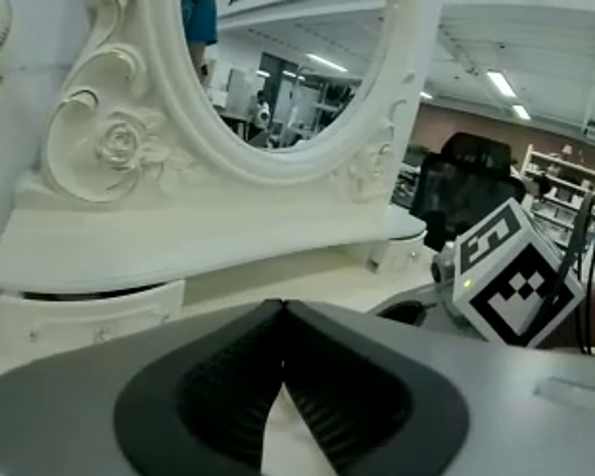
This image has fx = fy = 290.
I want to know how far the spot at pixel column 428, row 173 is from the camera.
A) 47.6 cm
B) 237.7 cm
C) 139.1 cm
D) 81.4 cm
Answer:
C) 139.1 cm
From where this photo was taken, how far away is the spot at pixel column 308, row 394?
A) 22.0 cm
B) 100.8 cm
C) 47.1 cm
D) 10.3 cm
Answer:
D) 10.3 cm
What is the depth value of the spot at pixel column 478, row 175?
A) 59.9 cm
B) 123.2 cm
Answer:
B) 123.2 cm
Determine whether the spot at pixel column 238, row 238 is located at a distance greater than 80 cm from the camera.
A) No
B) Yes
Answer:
A) No
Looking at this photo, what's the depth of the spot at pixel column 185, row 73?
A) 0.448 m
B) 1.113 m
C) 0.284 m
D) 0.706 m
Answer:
C) 0.284 m
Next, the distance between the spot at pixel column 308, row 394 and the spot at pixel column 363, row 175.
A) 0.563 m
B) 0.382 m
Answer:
A) 0.563 m
